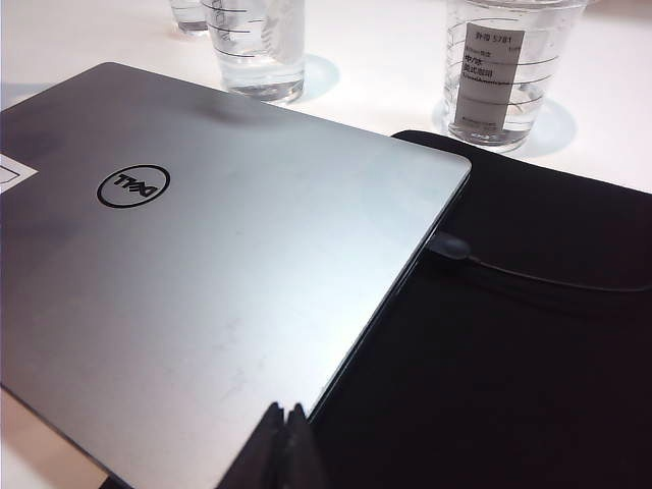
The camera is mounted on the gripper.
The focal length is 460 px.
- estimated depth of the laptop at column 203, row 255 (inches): 8.7
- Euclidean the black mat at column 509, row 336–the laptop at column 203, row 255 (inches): 5.7
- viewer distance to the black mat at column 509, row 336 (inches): 7.9
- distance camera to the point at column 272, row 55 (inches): 13.6
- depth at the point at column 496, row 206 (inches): 10.4
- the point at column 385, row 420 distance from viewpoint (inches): 7.0
